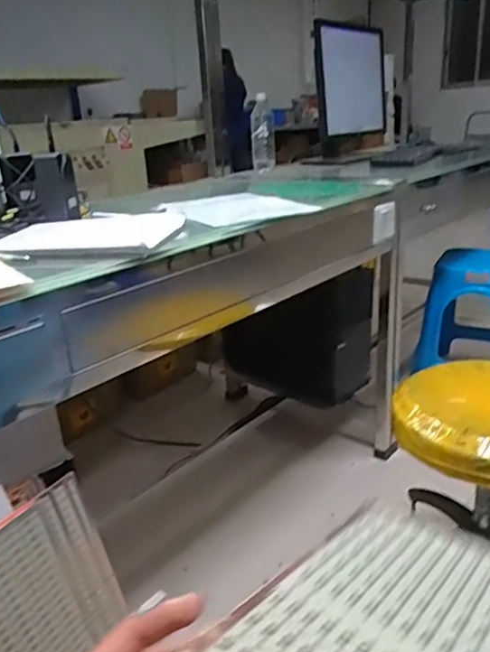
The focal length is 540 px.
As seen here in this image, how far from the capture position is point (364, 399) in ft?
5.36

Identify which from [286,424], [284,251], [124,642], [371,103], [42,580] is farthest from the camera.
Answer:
[371,103]

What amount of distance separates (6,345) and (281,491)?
984mm

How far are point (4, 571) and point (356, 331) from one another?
1.13m

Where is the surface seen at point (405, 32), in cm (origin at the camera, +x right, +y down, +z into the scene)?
(68.7, -125.7, 232.4)

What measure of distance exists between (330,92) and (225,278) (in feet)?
3.36

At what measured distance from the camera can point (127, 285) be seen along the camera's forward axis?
0.74 m

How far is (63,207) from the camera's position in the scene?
985mm

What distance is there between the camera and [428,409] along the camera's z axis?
2.890 feet

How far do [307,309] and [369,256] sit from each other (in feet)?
2.20

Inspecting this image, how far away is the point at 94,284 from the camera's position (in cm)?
69.9

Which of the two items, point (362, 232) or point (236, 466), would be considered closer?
point (362, 232)

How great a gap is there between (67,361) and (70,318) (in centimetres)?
5.6

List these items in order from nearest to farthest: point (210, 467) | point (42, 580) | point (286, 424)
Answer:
point (42, 580)
point (210, 467)
point (286, 424)

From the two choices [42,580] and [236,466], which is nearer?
[42,580]

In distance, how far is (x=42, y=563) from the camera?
645 millimetres

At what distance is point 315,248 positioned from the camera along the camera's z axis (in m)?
1.08

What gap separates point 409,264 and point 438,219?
795mm

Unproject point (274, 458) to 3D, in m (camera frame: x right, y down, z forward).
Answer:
(0.080, 0.362, 1.475)

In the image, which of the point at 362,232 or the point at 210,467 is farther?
the point at 210,467

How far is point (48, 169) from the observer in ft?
3.23

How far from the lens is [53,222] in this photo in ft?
3.09

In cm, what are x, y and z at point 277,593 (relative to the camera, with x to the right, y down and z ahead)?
(2.0, 16.6, 33.5)
